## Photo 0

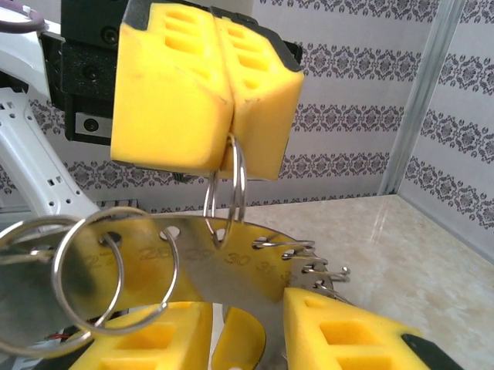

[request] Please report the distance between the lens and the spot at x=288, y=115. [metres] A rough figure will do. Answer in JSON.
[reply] {"estimate_m": 0.08}
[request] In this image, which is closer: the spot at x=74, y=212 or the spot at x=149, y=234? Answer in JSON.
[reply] {"estimate": "spot at x=149, y=234"}
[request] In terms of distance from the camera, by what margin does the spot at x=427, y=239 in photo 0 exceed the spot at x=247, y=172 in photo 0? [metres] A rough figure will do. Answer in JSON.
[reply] {"estimate_m": 0.61}
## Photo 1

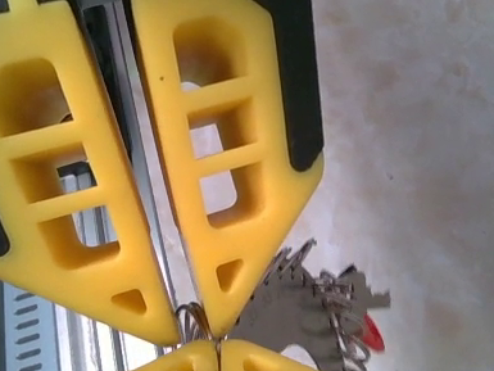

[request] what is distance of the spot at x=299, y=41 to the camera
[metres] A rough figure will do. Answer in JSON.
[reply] {"estimate_m": 0.08}
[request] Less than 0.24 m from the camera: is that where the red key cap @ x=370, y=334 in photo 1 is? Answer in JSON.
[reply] {"estimate": false}
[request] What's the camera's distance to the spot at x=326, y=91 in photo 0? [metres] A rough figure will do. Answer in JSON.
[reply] {"estimate_m": 0.73}
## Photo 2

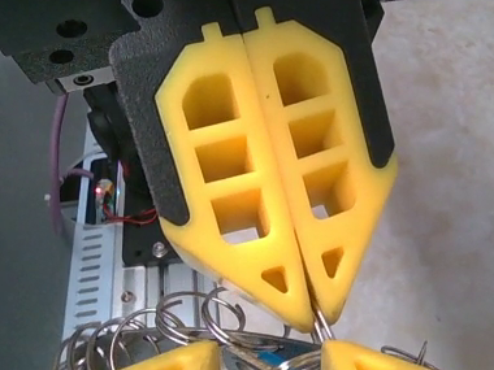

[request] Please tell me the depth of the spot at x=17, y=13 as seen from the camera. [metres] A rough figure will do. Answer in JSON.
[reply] {"estimate_m": 0.11}
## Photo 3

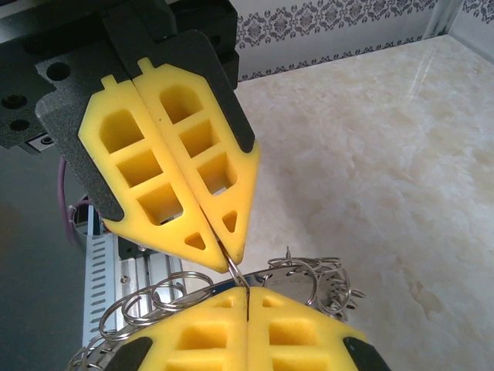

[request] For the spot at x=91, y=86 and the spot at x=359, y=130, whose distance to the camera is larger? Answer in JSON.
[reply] {"estimate": "spot at x=359, y=130"}
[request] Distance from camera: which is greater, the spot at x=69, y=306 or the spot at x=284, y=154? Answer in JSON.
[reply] {"estimate": "spot at x=284, y=154"}
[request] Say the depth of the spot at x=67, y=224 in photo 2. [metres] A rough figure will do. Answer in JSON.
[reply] {"estimate_m": 0.50}
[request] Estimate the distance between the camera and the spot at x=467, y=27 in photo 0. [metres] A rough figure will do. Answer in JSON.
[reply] {"estimate_m": 0.68}
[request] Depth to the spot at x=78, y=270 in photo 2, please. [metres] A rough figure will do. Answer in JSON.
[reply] {"estimate_m": 0.46}
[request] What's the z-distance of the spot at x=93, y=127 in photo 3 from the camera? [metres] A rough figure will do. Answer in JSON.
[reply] {"estimate_m": 0.08}
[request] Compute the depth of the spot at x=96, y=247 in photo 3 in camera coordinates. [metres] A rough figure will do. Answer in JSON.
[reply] {"estimate_m": 0.43}
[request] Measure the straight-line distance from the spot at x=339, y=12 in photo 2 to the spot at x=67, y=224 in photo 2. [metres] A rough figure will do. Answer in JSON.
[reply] {"estimate_m": 0.44}
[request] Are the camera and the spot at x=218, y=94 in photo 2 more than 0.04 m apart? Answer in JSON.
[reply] {"estimate": true}
